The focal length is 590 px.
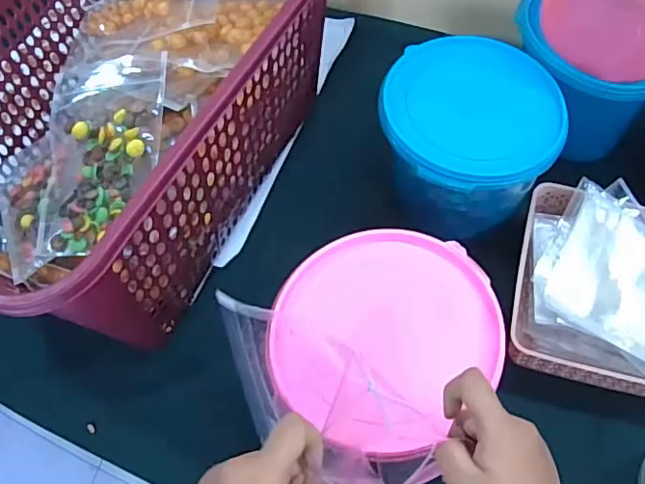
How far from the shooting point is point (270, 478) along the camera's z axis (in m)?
0.318

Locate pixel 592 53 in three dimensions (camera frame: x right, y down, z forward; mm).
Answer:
(322, -238, 641)

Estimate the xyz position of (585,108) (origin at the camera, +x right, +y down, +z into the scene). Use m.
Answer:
(0.375, -0.200, 0.780)

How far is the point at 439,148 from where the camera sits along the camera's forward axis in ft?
2.074

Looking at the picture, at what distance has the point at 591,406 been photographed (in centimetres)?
68.3

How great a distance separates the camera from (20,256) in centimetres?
65.7

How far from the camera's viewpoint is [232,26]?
2.302ft

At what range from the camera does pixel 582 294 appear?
2.131 ft

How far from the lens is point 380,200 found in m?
0.763

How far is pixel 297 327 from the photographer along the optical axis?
51.8 cm

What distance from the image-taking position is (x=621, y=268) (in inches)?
25.82

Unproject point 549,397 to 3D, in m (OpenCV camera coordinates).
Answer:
(0.298, 0.200, 0.716)

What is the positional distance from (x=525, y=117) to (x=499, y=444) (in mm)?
407
